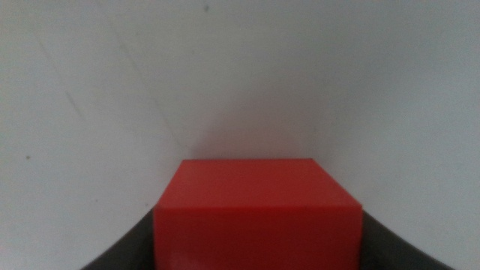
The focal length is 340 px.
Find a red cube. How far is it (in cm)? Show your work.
Position in the image: (252, 214)
Edge pixels: (154, 214), (361, 214)
Size in the image = 361 - 154 = 207 px
Actual size: about 5.7 cm
Distance = focal length * actual size / size in the image = 340 * 5.7 / 207 = 9.4 cm
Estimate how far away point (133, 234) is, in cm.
9.1
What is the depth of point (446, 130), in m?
0.152
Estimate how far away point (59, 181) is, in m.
0.135
